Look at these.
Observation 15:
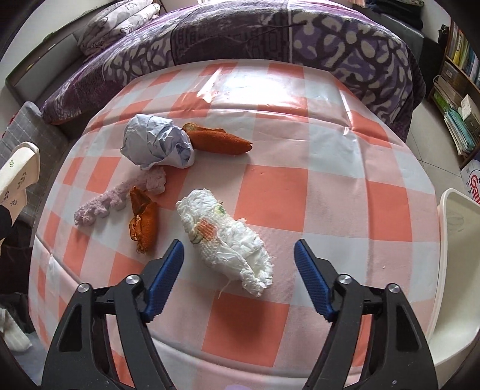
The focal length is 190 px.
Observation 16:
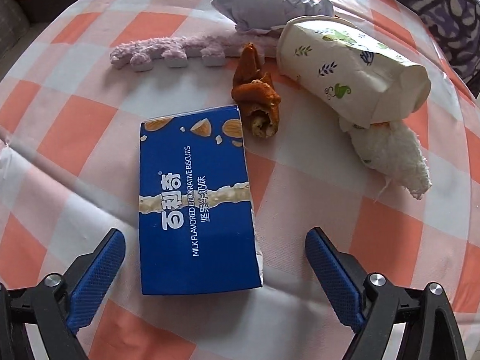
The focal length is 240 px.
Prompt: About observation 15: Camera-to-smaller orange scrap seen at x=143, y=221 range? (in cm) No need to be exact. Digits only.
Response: 14

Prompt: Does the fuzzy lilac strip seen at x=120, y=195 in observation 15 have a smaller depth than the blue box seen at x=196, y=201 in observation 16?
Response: no

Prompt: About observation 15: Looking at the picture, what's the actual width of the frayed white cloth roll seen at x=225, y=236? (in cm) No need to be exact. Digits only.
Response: 4

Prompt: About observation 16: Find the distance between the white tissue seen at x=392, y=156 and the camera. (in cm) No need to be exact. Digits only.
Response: 10

